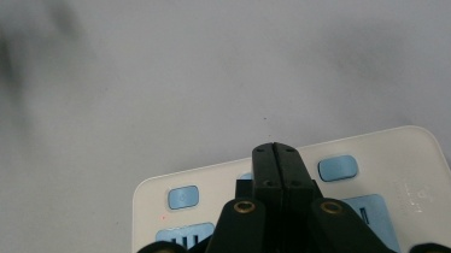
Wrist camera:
estimated width of the blue button @ (339, 166)	1.1 cm
measured distance the blue button @ (339, 166) to the power strip @ (381, 170)	2.0 cm
